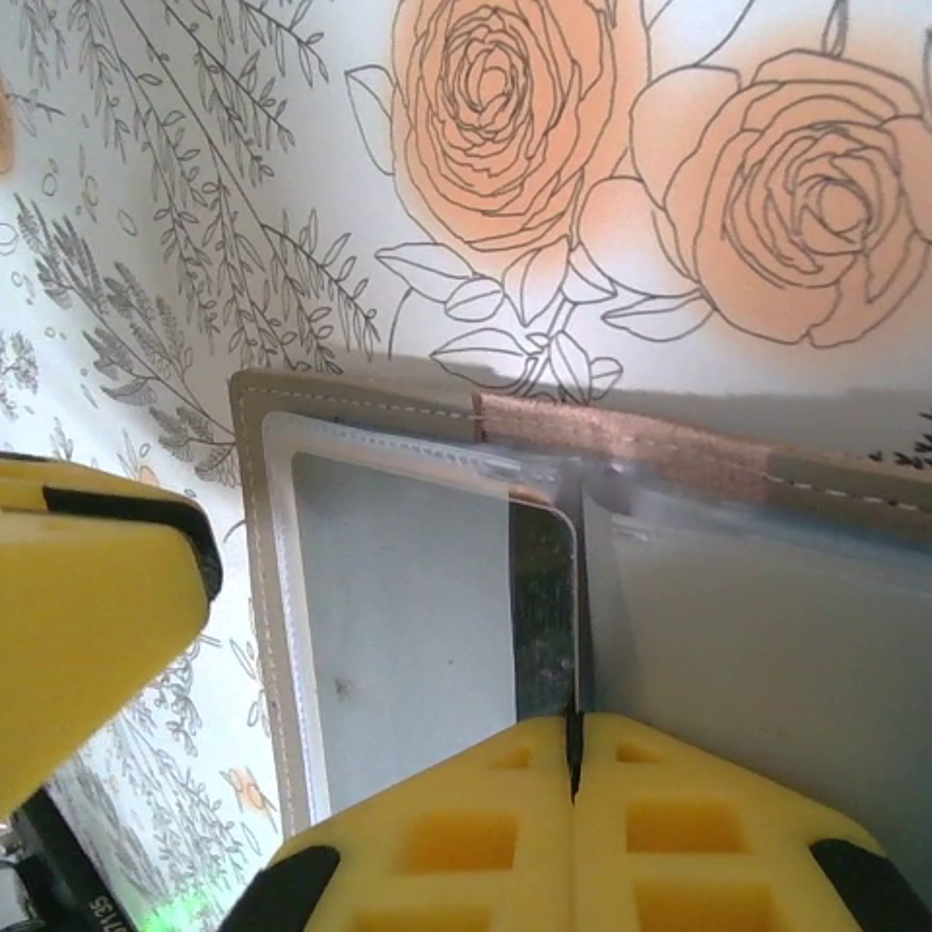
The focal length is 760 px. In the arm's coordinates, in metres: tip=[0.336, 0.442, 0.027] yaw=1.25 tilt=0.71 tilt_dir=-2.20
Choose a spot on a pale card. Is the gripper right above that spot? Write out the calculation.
Pale card: at (402, 604)
Going straight down, the gripper lands at: (622, 716)
Offset right in the picture ~ -0.035 m
Offset up in the picture ~ 0.010 m
Picture right, in the arm's axes = (cos(yaw), sin(yaw)) = (cos(1.25), sin(1.25)) = (0.315, 0.949)
Picture up, in the arm's axes = (-sin(yaw), cos(yaw)) = (-0.949, 0.315)
Move = offset right * picture right + offset up * picture up = -0.035 * (0.315, 0.949) + 0.010 * (-0.949, 0.315) = (-0.021, -0.030) m
Goal = tip + move = (0.336, 0.442) + (-0.021, -0.030) = (0.315, 0.412) m
Distance to move = sqrt((-0.021)**2 + (-0.030)**2) = 0.037 m
Lined up (within 0.02 m)? 0.037 >= 0.02, so no
